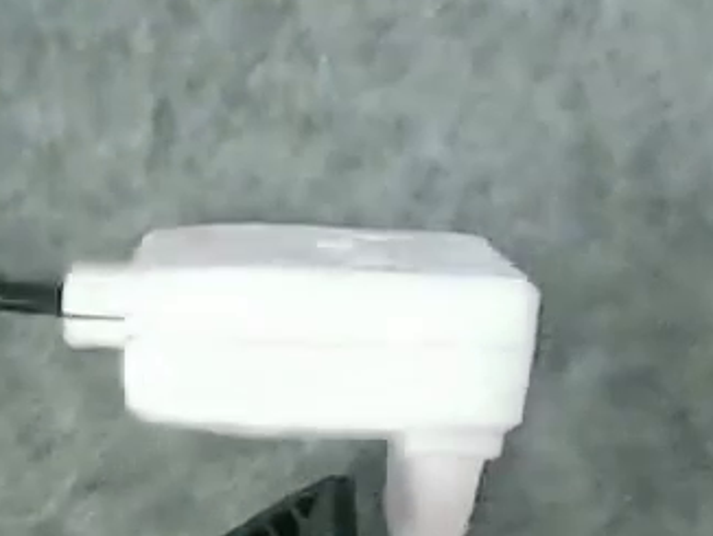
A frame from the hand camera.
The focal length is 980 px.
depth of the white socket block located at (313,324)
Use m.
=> Around 0.117 metres.
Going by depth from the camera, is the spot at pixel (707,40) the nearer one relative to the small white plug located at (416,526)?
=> No.
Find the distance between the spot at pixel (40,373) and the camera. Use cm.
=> Around 13.7 centimetres.
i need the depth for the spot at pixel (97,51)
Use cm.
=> Around 13.7 centimetres.
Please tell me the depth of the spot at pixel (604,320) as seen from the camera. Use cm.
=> Around 15.9 centimetres.
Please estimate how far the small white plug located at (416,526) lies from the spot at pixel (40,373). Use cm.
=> Around 5.5 centimetres.
